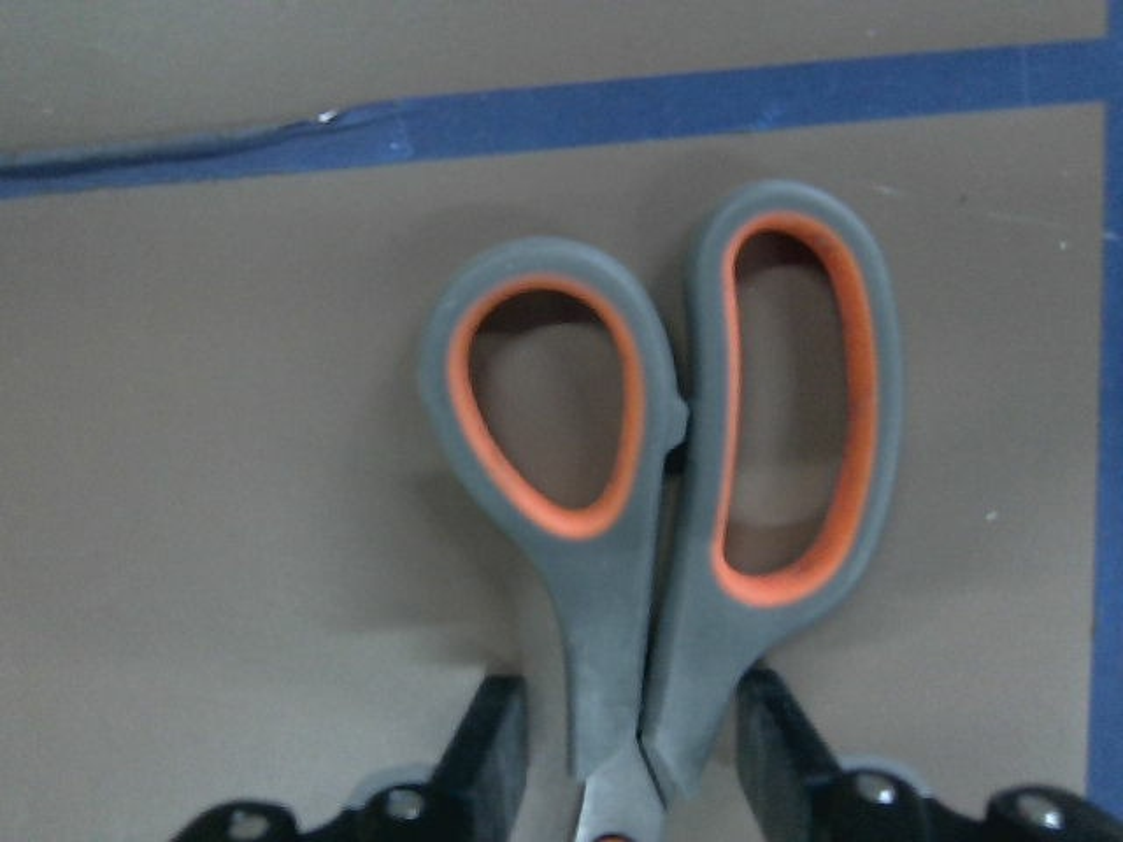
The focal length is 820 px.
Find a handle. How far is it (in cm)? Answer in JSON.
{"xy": [723, 614], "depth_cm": 14.3}
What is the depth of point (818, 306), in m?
0.139
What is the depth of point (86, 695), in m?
0.145
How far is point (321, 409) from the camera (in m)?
0.138
